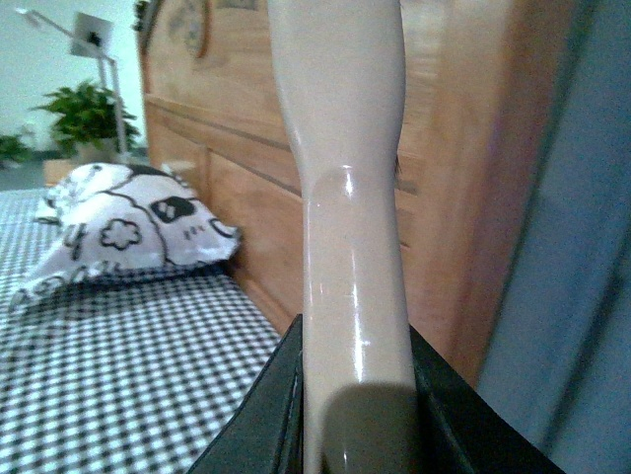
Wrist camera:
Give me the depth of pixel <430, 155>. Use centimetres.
32.9 cm.
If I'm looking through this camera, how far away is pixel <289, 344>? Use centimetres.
8.6 cm.
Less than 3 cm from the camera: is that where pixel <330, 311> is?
No.
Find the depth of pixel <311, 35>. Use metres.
0.107 m.
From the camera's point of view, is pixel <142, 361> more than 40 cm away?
Yes.
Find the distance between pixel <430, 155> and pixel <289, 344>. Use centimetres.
28.0 cm.
